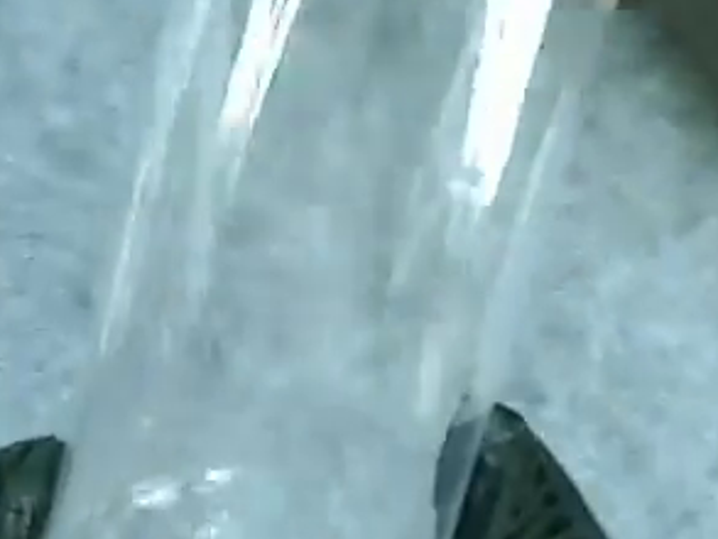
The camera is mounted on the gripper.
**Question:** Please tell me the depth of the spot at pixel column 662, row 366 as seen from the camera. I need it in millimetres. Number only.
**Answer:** 249

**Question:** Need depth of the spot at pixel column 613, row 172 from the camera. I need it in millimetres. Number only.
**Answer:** 240

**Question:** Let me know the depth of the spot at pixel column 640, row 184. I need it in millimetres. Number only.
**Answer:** 241

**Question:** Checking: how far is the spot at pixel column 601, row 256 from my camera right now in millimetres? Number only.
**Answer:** 243

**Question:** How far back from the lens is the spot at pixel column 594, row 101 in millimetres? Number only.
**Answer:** 237

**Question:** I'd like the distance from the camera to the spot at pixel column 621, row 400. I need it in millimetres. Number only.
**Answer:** 249

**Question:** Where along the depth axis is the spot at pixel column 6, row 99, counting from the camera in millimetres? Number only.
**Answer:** 223

